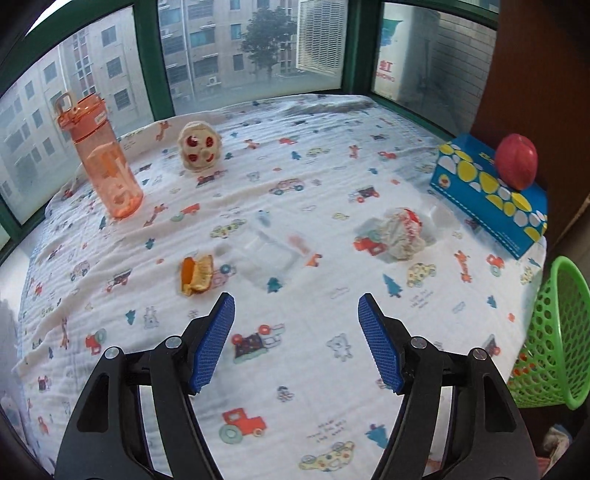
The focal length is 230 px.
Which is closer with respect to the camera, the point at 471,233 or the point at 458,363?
the point at 458,363

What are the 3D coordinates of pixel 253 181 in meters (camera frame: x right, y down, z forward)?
(-0.069, -0.090, 0.348)

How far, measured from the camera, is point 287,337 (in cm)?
20.3

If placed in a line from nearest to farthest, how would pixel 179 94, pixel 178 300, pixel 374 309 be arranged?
pixel 374 309
pixel 178 300
pixel 179 94

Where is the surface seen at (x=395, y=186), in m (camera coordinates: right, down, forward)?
(0.163, -0.087, 0.347)

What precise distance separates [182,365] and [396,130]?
0.61m

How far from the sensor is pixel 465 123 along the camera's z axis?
30.87 inches

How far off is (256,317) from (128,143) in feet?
1.62

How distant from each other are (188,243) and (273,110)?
0.44m

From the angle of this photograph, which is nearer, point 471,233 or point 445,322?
point 445,322

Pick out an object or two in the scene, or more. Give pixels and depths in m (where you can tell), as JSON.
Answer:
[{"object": "basket", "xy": [553, 332]}, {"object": "orange water bottle", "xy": [105, 159]}, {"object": "round toy", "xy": [199, 148], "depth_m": 0.328}, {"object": "crumpled white-and-red wrapper", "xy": [400, 233], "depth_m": 0.237}, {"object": "orange peel scrap", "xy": [197, 275], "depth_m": 0.226}, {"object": "clear plastic tray", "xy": [266, 255]}]

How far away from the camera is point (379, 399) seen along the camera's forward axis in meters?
0.16

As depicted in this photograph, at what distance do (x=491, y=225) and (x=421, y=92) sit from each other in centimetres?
85.8

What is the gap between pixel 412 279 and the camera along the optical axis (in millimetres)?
240

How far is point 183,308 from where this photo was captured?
21.7 centimetres

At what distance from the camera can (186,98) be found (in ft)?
1.45

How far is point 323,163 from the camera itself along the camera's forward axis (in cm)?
38.1

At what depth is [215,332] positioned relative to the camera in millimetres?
88
